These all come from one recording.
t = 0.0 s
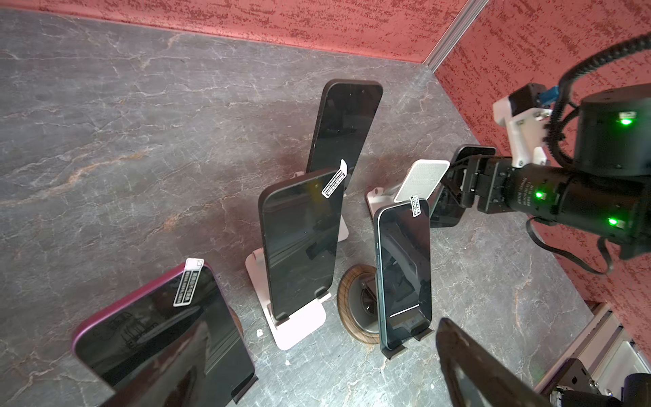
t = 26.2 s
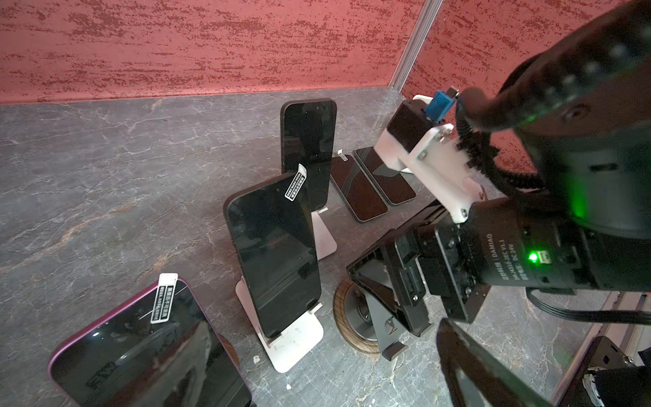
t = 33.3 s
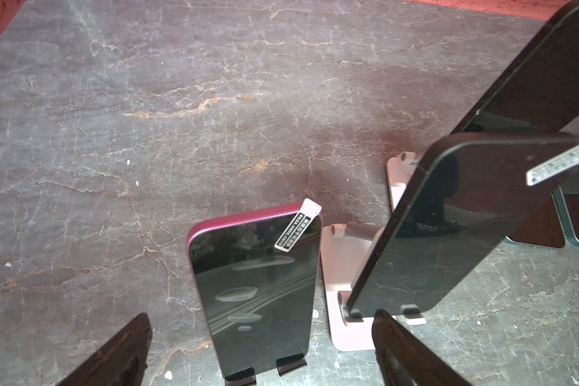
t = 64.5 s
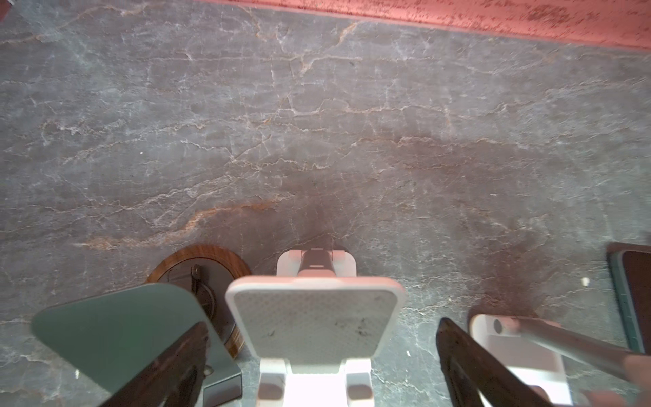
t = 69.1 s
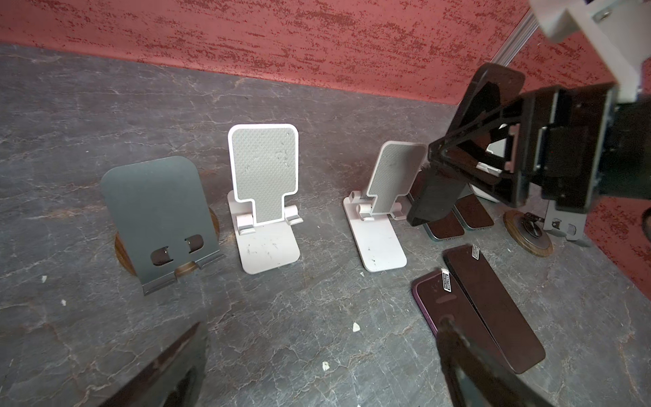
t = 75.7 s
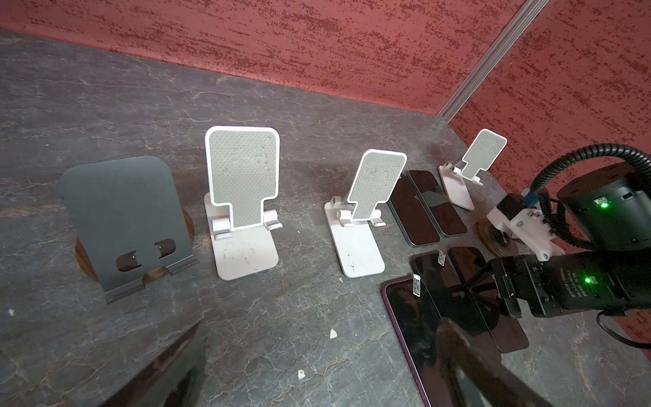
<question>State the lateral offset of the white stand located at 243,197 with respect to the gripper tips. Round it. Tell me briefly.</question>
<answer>Maybe 3 in left.</answer>
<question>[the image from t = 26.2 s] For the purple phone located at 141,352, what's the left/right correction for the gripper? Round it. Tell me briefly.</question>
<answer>Something like 4 in left.</answer>
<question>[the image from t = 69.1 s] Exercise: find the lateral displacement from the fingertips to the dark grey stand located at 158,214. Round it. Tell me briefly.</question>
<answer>About 5 in left, I think.</answer>
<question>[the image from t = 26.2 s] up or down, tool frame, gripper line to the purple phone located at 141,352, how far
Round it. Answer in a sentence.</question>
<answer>The purple phone located at 141,352 is 2 in down.</answer>
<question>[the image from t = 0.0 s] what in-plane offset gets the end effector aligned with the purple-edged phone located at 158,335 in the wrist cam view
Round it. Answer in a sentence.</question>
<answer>I'd say 4 in left and 2 in down.</answer>
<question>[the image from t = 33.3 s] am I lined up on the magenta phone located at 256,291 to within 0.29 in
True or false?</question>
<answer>False.</answer>
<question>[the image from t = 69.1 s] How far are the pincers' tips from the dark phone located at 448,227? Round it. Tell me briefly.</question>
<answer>14 in away.</answer>
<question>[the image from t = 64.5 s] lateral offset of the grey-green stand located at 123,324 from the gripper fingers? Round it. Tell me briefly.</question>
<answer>Around 4 in left.</answer>
